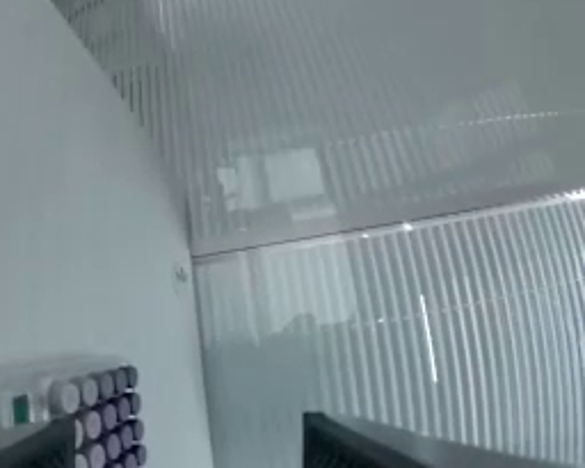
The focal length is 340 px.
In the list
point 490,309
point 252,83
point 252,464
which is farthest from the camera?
point 252,83

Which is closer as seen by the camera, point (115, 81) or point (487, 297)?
point (487, 297)

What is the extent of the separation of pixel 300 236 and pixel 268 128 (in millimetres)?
211

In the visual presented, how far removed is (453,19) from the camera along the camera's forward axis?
0.702 metres

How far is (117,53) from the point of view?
684mm

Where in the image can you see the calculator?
(76, 416)

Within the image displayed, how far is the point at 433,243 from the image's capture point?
0.590 m

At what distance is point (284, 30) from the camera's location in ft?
2.263

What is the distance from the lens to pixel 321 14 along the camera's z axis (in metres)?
0.701

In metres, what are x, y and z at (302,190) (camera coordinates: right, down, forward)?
(0.019, -0.075, 0.605)

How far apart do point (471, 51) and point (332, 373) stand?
2.261 feet

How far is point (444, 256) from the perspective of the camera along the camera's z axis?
585 millimetres

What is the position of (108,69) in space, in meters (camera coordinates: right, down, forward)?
(-0.399, -0.390, 0.674)

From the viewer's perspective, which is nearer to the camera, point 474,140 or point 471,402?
point 471,402

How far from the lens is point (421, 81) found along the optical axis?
2.170 ft

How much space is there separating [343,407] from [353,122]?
19.29 inches

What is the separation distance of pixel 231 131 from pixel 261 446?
1.829 feet

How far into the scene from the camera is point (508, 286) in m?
0.575
